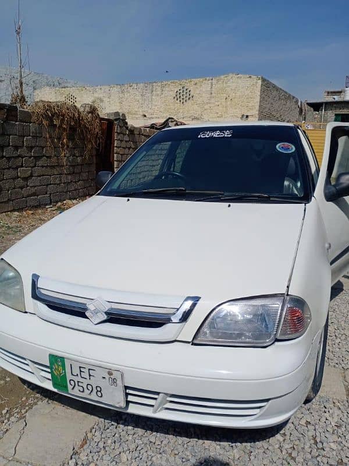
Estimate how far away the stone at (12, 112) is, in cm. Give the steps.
Endpoints: (11, 104), (11, 121)
Actual size ≈ 29.4 cm
Size in the image = 121 - 104 = 17 px
Focal length ≈ 360 px
Depth = focal length * actual size / size in the image = 360 * 29.4 / 17 = 622.6 cm
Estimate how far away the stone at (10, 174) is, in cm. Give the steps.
Endpoints: (1, 173), (17, 173)
Actual size ≈ 28.3 cm
Size in the image = 17 - 1 = 16 px
Depth = focal length * actual size / size in the image = 360 * 28.3 / 16 = 636.8 cm
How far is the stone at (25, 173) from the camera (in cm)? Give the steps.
Endpoints: (17, 172), (31, 172)
Actual size ≈ 25.4 cm
Size in the image = 31 - 17 = 14 px
Depth = focal length * actual size / size in the image = 360 * 25.4 / 14 = 653.1 cm
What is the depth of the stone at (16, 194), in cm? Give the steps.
Endpoints: (8, 194), (22, 194)
Actual size ≈ 25.4 cm
Size in the image = 22 - 8 = 14 px
Depth = focal length * actual size / size in the image = 360 * 25.4 / 14 = 653.1 cm
